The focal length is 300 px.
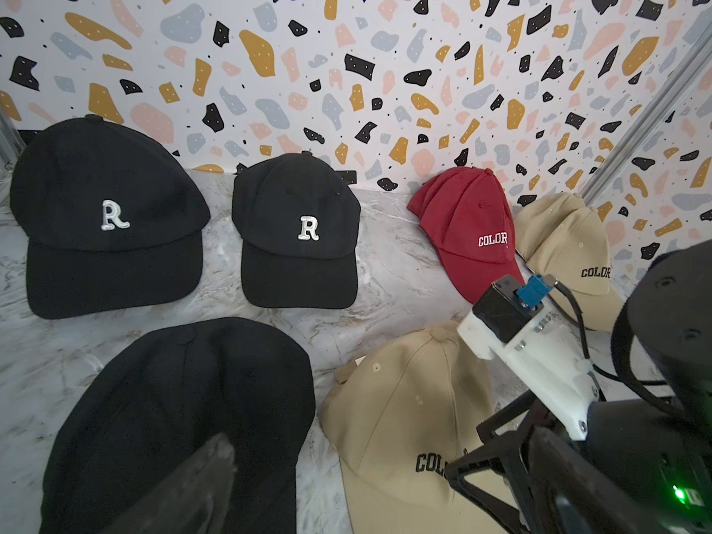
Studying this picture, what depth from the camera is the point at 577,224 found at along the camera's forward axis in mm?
544

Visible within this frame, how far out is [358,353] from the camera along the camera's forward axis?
0.371 metres

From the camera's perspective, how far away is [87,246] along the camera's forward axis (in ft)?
1.193

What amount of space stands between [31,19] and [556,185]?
99.8cm

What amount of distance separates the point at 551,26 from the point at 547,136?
0.677 feet

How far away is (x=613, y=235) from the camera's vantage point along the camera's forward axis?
0.718 meters

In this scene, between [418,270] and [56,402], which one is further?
[418,270]

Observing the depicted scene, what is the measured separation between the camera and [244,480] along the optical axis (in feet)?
0.804

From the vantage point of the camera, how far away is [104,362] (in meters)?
0.312

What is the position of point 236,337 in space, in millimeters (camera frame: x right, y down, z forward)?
(-101, 57, 262)

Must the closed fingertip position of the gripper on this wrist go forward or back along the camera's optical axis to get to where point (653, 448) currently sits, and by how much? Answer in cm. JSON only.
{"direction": "forward", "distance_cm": 3.1}

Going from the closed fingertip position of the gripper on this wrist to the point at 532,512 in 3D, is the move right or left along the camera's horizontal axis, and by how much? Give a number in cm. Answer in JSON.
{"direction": "right", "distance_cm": 8.1}

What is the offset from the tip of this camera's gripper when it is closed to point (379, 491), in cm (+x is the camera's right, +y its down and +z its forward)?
(1.6, 14.7, 18.4)

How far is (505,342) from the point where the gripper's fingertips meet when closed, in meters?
0.106

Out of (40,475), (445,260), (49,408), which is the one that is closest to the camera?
(40,475)

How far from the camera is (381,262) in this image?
19.14 inches

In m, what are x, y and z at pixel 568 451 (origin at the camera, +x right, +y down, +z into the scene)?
(0.058, 0.047, 0.075)

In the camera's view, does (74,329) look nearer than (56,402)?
No

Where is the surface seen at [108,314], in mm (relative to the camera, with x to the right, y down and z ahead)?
(-269, 49, 347)

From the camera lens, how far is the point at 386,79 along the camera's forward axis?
0.529 metres

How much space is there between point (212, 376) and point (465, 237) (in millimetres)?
409

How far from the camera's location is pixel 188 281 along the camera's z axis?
1.268 ft

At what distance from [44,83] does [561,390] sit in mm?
713

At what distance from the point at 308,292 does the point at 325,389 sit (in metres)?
0.116

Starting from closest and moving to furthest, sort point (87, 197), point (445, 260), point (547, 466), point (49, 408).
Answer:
1. point (547, 466)
2. point (49, 408)
3. point (87, 197)
4. point (445, 260)

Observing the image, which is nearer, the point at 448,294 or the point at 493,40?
the point at 448,294

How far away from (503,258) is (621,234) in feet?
1.544
